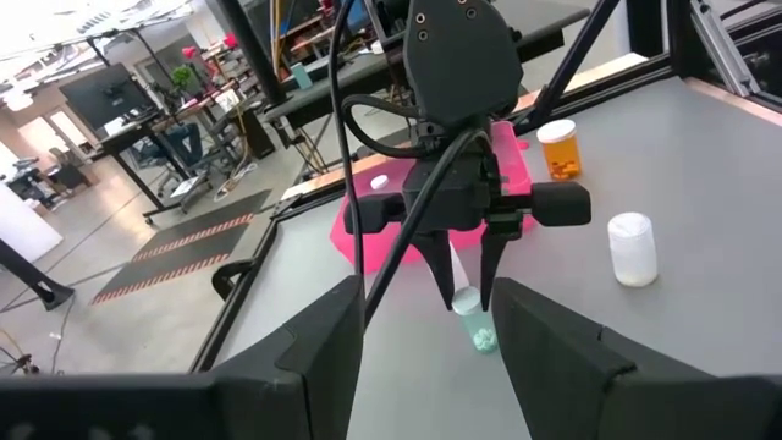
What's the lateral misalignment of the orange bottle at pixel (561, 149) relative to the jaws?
About 19.2 centimeters right.

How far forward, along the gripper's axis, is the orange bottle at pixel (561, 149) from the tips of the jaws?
38.7 centimeters more.

